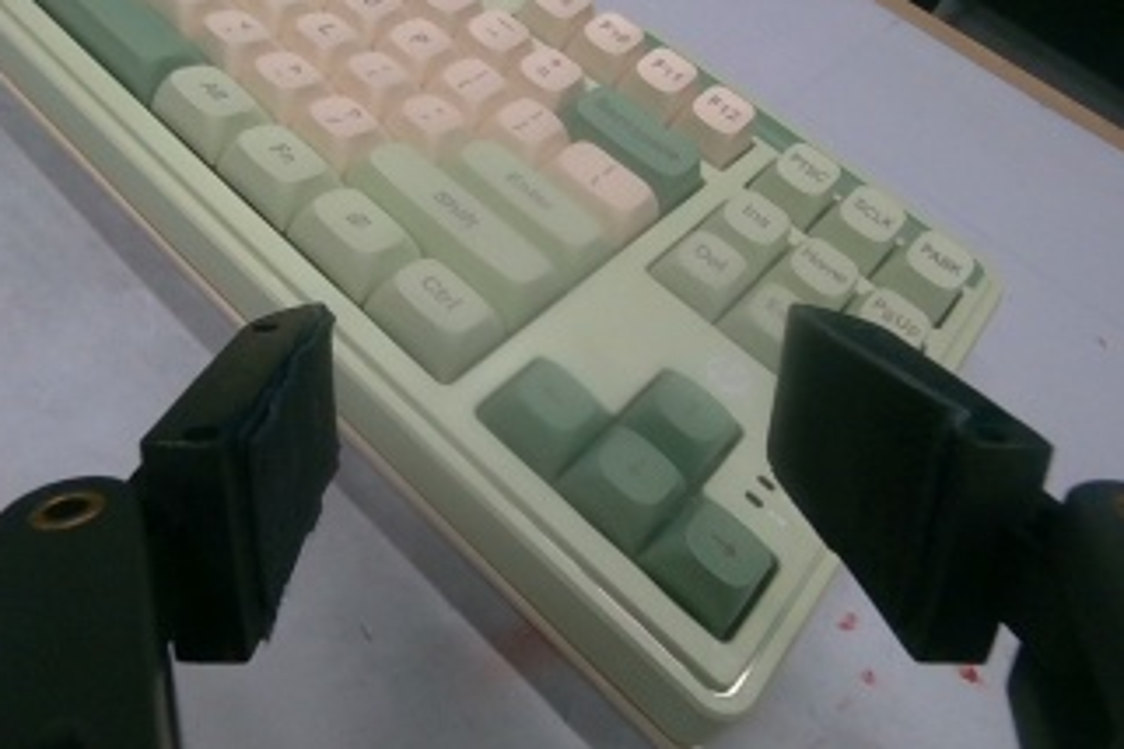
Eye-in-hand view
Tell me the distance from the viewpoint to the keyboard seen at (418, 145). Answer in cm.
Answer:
Approximately 17.4 cm
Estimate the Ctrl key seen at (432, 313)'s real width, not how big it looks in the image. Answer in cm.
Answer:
Approximately 2.2 cm
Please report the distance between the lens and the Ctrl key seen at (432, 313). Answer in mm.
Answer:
Approximately 142 mm
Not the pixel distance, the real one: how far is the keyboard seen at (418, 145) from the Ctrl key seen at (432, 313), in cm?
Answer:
Approximately 5.1 cm
